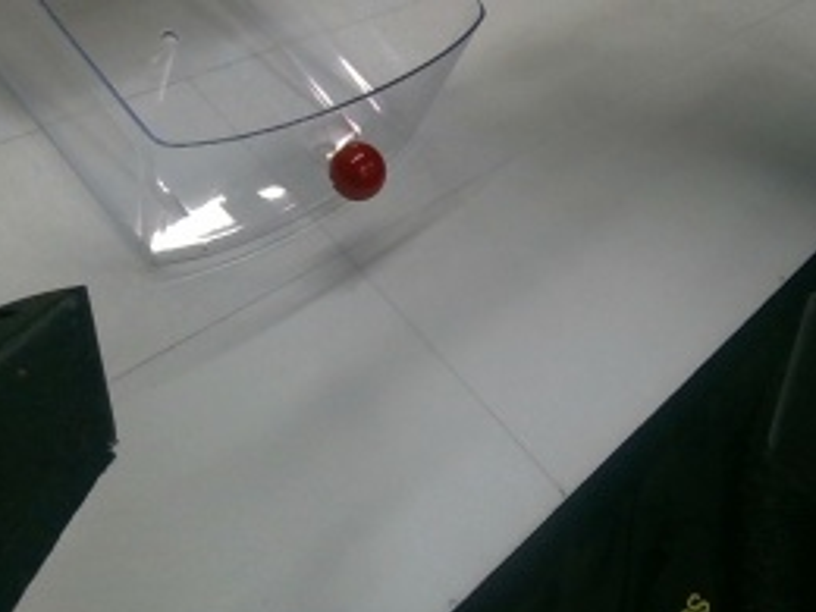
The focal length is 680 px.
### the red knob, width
Around 1.6 cm

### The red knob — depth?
Around 20.0 cm

